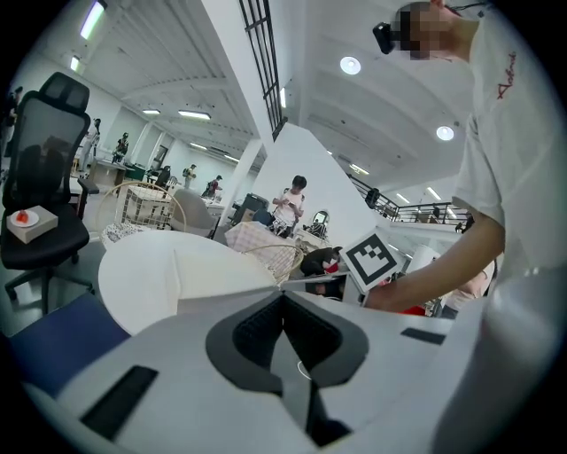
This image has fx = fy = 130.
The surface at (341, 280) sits 0.6 feet from the camera.
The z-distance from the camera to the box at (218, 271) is 0.9 feet.
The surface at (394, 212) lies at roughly 17.4 feet from the camera.
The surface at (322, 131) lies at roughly 19.7 feet from the camera.
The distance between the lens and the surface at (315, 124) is 18.7 feet.
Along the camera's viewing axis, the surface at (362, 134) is 16.0 feet out.
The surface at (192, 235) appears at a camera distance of 1.7 feet.
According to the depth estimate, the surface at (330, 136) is 19.9 feet from the camera.
